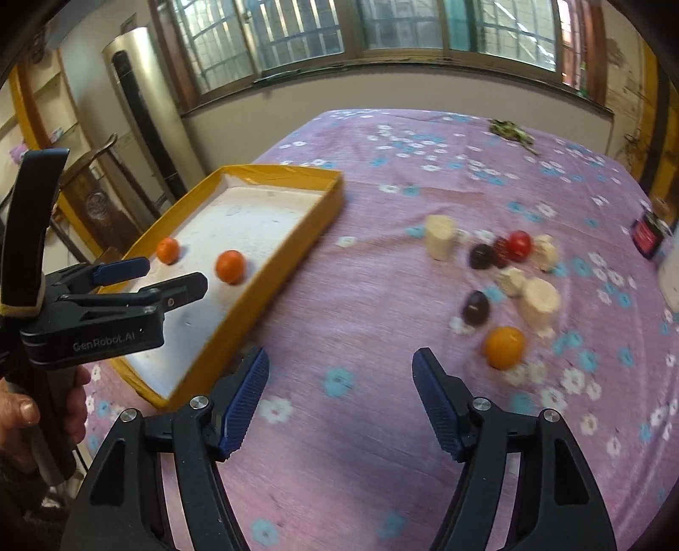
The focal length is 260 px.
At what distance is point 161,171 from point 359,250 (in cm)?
184.5

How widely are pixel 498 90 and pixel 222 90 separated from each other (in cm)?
170.4

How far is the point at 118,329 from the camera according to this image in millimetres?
88

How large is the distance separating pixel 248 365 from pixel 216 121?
6.372 ft

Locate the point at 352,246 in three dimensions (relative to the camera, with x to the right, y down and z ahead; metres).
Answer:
(0.015, -0.037, 0.262)

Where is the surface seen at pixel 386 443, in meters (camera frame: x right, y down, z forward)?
(0.032, 0.106, 0.146)

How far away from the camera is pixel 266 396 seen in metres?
0.182

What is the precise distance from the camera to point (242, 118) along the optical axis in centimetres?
136.8

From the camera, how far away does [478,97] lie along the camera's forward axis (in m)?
0.844

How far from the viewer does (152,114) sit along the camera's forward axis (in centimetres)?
111.0

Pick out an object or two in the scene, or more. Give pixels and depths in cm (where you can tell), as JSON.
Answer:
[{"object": "yellow-orange fruit", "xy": [504, 348], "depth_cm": 14.8}, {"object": "dark box", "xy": [647, 235]}, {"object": "red fruit", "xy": [520, 245], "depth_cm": 20.0}]

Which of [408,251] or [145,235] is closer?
[408,251]

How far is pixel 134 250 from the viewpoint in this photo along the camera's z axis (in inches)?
10.97

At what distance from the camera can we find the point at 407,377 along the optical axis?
0.571 feet

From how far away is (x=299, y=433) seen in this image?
0.160 m

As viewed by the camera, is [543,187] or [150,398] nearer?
[150,398]

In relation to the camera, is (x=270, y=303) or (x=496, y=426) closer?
(x=496, y=426)

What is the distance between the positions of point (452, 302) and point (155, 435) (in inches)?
8.50
